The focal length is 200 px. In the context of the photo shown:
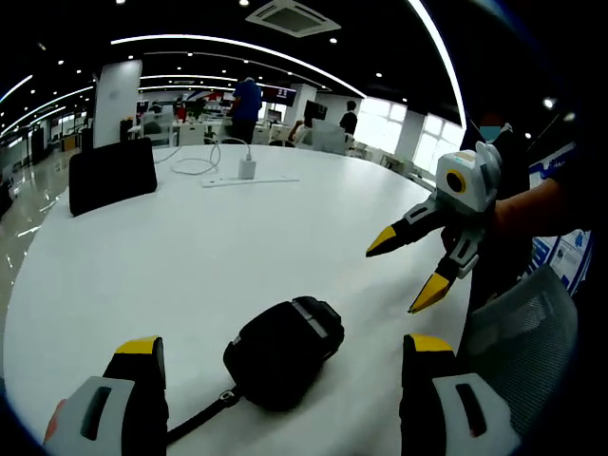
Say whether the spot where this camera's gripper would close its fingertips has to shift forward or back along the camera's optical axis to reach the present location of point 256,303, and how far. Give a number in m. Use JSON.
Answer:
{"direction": "forward", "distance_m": 0.100}

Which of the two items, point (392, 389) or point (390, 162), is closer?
point (392, 389)

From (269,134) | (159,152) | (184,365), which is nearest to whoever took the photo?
(184,365)

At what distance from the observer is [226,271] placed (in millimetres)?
245

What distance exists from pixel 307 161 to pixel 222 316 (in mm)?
882

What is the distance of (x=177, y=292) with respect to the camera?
0.651ft

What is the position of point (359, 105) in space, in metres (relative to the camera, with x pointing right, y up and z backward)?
(2.219, 4.422, -5.290)

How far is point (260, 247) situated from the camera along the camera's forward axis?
0.30 m

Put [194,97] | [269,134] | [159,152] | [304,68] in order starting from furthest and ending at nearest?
[194,97] → [304,68] → [269,134] → [159,152]

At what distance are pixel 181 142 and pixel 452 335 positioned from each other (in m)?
3.60

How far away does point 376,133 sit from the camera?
16.960ft

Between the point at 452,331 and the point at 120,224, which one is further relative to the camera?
the point at 120,224

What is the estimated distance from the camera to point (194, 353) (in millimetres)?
148

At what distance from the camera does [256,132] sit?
3294 mm

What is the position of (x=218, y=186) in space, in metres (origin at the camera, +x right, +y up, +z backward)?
(-0.180, 0.133, -0.464)

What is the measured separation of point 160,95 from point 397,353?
7426mm

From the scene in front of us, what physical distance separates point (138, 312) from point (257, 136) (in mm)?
3776

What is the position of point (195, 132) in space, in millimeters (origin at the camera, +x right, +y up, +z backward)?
(-1586, 1772, -2699)

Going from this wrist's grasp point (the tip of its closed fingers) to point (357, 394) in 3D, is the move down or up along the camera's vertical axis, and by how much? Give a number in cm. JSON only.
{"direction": "down", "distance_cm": 8.6}

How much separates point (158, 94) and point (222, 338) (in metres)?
7.33

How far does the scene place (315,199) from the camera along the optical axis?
519 millimetres

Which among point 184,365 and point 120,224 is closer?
point 184,365

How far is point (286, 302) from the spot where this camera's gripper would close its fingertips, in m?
0.02

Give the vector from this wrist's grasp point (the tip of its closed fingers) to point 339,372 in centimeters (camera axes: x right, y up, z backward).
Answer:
(4.3, -6.9, -4.6)

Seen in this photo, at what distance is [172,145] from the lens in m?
2.38

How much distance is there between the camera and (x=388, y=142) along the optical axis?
16.324 feet

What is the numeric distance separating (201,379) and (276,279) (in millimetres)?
152
